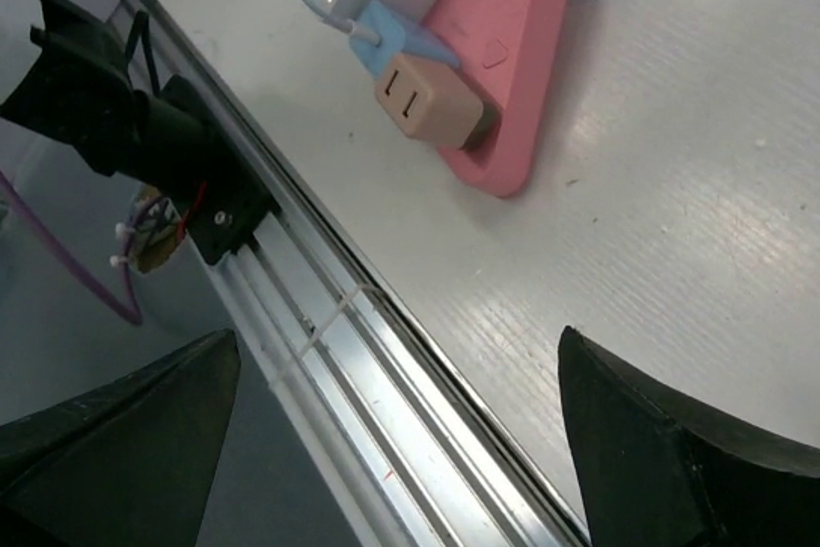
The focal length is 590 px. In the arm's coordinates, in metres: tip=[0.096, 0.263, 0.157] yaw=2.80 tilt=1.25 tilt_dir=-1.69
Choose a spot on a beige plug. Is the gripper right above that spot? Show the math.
Beige plug: at (436, 109)
Where the gripper would land: (596, 396)
Gap right in the image ~ -0.034 m
Gap up in the image ~ 0.120 m
Image right, in the arm's axes = (cos(yaw), sin(yaw)) = (cos(2.80), sin(2.80)) = (-0.942, 0.335)
Image up, in the arm's axes = (-sin(yaw), cos(yaw)) = (-0.335, -0.942)
Move = gap right * image right + gap up * image up = -0.034 * (-0.942, 0.335) + 0.120 * (-0.335, -0.942) = (-0.008, -0.124) m
Target = tip + move = (0.096, 0.263) + (-0.008, -0.124) = (0.088, 0.139) m
Distance to move = sqrt((-0.008)**2 + (-0.124)**2) = 0.124 m
Lined up (within 0.02 m)? 0.124 >= 0.02, so no
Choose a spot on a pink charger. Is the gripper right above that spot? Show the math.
Pink charger: at (499, 12)
Where the gripper would land: (596, 396)
Gap right in the image ~ -0.017 m
Gap up in the image ~ 0.188 m
Image right, in the arm's axes = (cos(yaw), sin(yaw)) = (cos(2.80), sin(2.80)) = (-0.942, 0.335)
Image up, in the arm's axes = (-sin(yaw), cos(yaw)) = (-0.335, -0.942)
Move = gap right * image right + gap up * image up = -0.017 * (-0.942, 0.335) + 0.188 * (-0.335, -0.942) = (-0.047, -0.183) m
Target = tip + move = (0.096, 0.263) + (-0.047, -0.183) = (0.049, 0.080) m
Distance to move = sqrt((-0.047)**2 + (-0.183)**2) = 0.189 m
Lined up (within 0.02 m)? 0.189 >= 0.02, so no
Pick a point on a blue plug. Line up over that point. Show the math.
Blue plug: at (401, 35)
Where the gripper would land: (596, 396)
Gap right in the image ~ -0.052 m
Gap up in the image ~ 0.167 m
Image right, in the arm's axes = (cos(yaw), sin(yaw)) = (cos(2.80), sin(2.80)) = (-0.942, 0.335)
Image up, in the arm's axes = (-sin(yaw), cos(yaw)) = (-0.335, -0.942)
Move = gap right * image right + gap up * image up = -0.052 * (-0.942, 0.335) + 0.167 * (-0.335, -0.942) = (-0.007, -0.175) m
Target = tip + move = (0.096, 0.263) + (-0.007, -0.175) = (0.089, 0.088) m
Distance to move = sqrt((-0.007)**2 + (-0.175)**2) = 0.175 m
Already lined up (within 0.02 m)? 0.175 >= 0.02, so no
